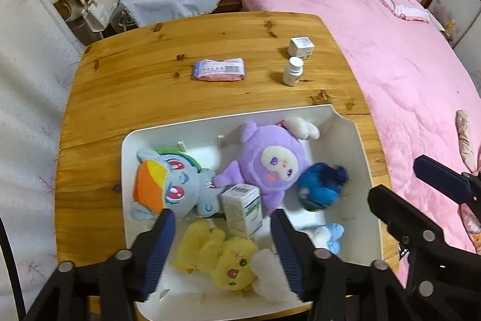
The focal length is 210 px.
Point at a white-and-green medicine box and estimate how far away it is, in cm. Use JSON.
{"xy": [242, 210], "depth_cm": 24.0}
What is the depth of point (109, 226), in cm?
29.9
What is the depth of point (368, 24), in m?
0.587
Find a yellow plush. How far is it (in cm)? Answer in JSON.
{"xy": [220, 256], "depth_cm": 23.4}
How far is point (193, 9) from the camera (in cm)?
66.8
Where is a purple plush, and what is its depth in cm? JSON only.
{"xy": [271, 164], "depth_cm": 24.5}
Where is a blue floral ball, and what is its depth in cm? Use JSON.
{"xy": [321, 188], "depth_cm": 23.6}
